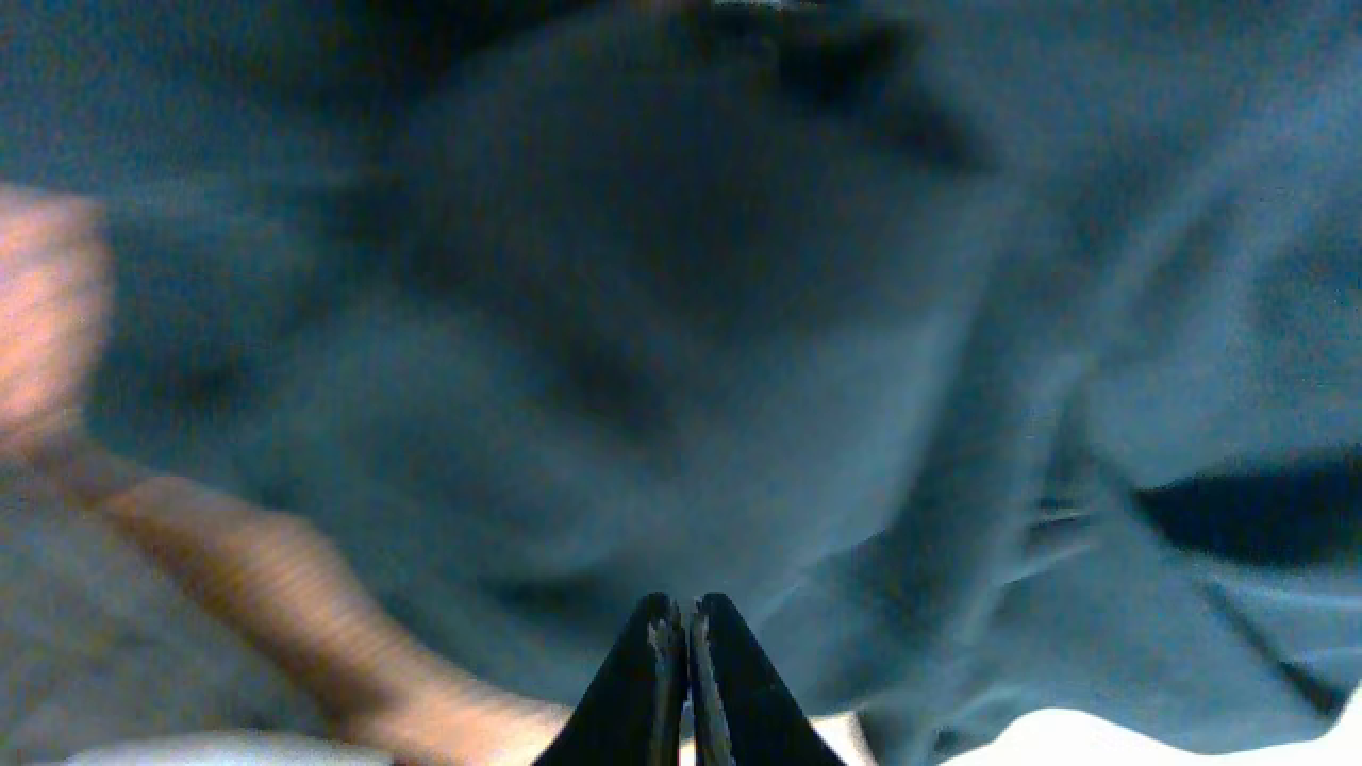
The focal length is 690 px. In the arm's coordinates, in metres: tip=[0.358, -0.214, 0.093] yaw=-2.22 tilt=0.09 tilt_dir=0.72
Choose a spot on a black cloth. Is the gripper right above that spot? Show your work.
Black cloth: at (716, 301)
Spot straight below the gripper: (712, 388)
Error right in the image ≈ 0.000 m
Error up in the image ≈ 0.021 m
Image right, in the arm's axes = (cos(yaw), sin(yaw)) = (cos(-2.22), sin(-2.22)) = (-0.605, -0.797)
Image up, in the arm's axes = (-sin(yaw), cos(yaw)) = (0.797, -0.605)
Move = error right × image right + error up × image up = 0.000 × (-0.605, -0.797) + 0.021 × (0.797, -0.605) = (0.017, -0.013) m
New position = tip + move = (0.358, -0.214) + (0.017, -0.013) = (0.375, -0.227) m
Distance to move = √(0.017² + (-0.013)²) = 0.021 m
Lined up (within 0.02 m)? 0.021 ≥ 0.02, so no
